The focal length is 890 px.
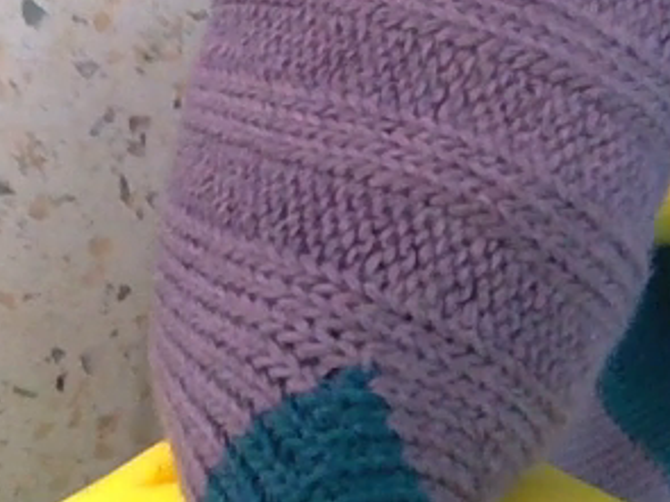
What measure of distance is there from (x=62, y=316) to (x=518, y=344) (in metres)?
0.071

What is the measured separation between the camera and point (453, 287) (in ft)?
0.207

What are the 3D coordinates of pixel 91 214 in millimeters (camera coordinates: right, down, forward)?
(-33, -5, 119)

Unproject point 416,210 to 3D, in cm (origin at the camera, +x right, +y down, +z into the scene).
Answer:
(0.6, -0.3, 6.3)

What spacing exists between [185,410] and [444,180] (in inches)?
0.98

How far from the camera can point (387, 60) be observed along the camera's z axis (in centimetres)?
6.4

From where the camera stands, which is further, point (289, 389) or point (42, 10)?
point (42, 10)

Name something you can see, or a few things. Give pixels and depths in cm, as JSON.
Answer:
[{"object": "navy-toed sock", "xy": [419, 171], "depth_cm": 6.3}]

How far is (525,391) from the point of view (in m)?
0.067

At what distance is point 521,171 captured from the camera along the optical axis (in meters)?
0.064

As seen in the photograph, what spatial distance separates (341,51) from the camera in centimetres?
6.4

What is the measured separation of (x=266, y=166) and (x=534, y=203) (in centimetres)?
2.0

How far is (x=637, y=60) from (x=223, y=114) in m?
0.032

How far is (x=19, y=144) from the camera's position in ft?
0.374

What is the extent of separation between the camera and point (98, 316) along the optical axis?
12.0 cm

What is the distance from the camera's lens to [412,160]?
6.3cm

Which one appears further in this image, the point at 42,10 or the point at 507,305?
the point at 42,10
